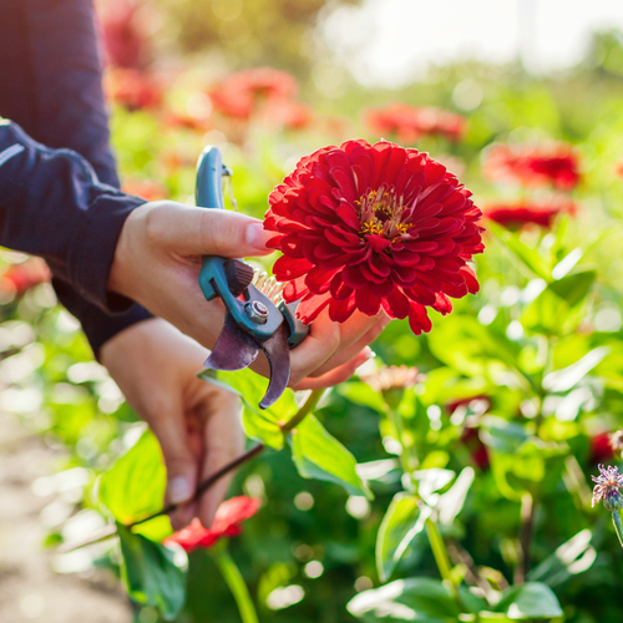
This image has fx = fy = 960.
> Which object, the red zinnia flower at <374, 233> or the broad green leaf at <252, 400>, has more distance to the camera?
broad green leaf
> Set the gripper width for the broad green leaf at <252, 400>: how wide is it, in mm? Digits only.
34
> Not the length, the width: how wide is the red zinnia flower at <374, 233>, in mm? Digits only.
111
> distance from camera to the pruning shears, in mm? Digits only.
525
